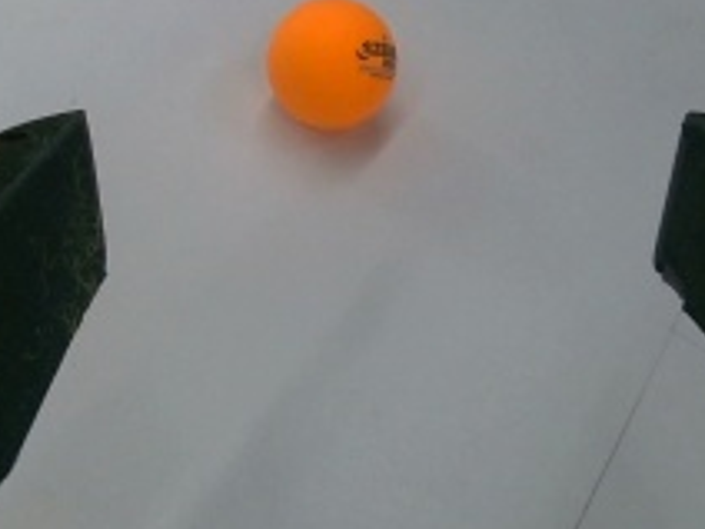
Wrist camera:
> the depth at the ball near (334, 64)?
20.0 cm
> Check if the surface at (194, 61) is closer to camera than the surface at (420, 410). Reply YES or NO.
NO
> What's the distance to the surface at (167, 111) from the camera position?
22.6 cm
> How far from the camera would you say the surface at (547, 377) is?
20.0 cm
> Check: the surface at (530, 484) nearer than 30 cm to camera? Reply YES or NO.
YES
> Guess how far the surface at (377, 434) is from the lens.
18.5 cm
